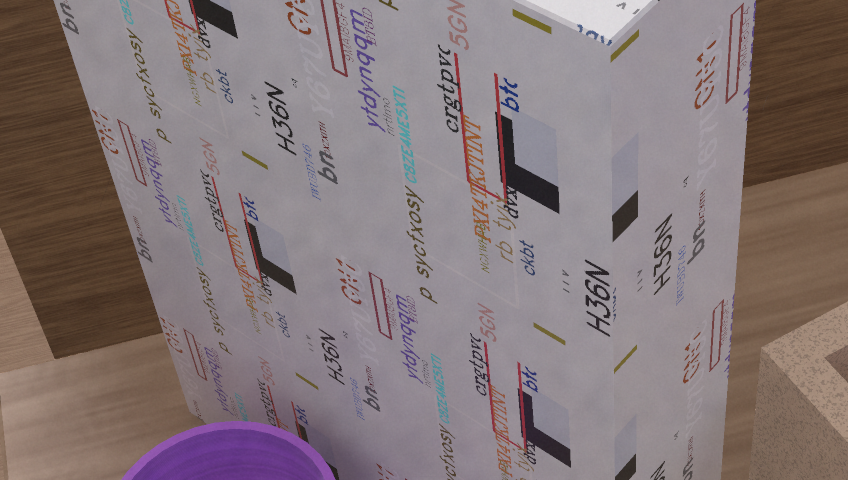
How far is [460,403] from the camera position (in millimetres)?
469

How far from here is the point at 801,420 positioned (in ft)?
1.560

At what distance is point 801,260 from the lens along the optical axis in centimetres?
65.3

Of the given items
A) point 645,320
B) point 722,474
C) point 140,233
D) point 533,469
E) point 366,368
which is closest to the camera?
point 645,320

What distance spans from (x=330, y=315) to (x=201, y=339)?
9.7cm

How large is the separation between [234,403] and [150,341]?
77 millimetres

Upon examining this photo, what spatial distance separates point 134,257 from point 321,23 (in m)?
0.499

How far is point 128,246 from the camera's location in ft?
2.833

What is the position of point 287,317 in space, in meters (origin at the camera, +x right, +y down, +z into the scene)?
(-0.041, 0.023, 0.512)

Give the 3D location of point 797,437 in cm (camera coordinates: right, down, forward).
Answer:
(10.6, 5.6, 48.3)

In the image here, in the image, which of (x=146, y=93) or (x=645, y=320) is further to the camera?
(x=146, y=93)

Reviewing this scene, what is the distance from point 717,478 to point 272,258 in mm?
147

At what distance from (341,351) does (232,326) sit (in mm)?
59

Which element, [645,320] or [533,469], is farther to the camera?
[533,469]

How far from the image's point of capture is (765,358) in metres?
0.479

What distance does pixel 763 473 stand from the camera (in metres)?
0.516

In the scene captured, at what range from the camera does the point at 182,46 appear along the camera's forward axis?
0.445 m

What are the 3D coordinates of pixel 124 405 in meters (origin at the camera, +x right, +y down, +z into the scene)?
(-0.112, 0.062, 0.636)

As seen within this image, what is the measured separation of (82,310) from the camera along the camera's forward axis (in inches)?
35.02

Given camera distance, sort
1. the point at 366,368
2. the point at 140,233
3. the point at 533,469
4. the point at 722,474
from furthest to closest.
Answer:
the point at 722,474 → the point at 140,233 → the point at 366,368 → the point at 533,469

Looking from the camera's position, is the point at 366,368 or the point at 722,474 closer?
the point at 366,368

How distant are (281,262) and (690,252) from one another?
13.4cm

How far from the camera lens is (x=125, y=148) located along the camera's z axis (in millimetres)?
513
